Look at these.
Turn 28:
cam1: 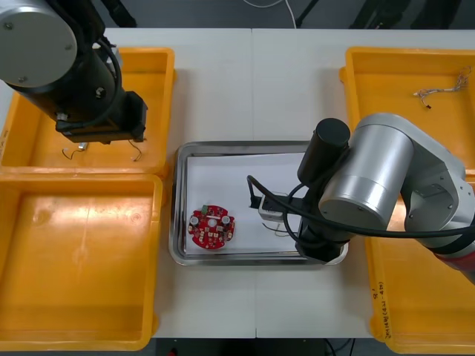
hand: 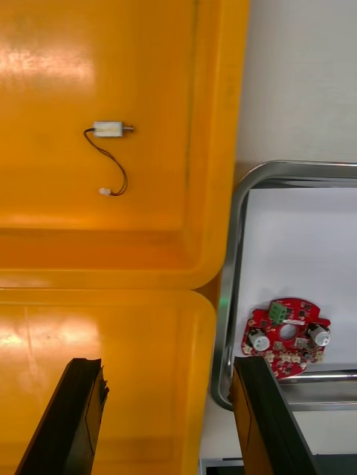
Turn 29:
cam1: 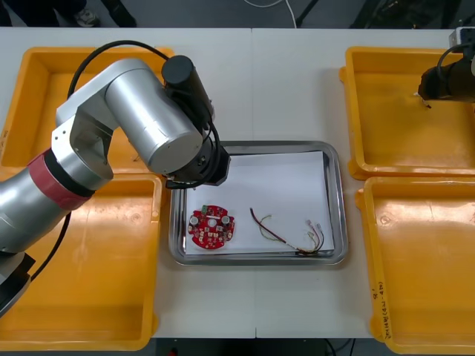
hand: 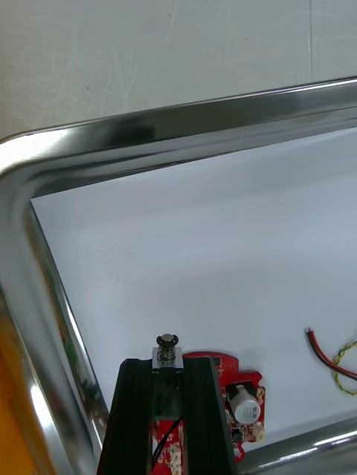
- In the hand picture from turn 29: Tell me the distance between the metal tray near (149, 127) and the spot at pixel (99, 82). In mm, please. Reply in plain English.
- Estimated: 42 millimetres.
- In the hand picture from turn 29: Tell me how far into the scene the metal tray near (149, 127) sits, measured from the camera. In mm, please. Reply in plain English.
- 111 millimetres.
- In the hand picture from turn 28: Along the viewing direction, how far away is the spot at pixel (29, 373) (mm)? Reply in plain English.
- 305 millimetres.
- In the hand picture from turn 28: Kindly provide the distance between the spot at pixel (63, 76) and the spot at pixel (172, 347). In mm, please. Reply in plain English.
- roughly 265 millimetres
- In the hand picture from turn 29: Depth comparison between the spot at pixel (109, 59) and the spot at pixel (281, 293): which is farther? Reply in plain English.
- The spot at pixel (281, 293).
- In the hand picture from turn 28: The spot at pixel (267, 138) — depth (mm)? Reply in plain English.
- Around 239 millimetres.
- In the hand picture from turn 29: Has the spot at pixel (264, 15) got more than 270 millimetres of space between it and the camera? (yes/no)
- no
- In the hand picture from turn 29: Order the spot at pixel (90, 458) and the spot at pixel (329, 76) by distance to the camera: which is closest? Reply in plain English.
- The spot at pixel (329, 76), by the look of it.
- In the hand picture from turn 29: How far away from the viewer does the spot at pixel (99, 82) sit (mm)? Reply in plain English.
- The depth is 132 millimetres.
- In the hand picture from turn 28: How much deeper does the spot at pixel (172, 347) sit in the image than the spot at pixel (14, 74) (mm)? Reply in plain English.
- Just about 92 millimetres.
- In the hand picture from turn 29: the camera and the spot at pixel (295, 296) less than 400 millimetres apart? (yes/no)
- yes
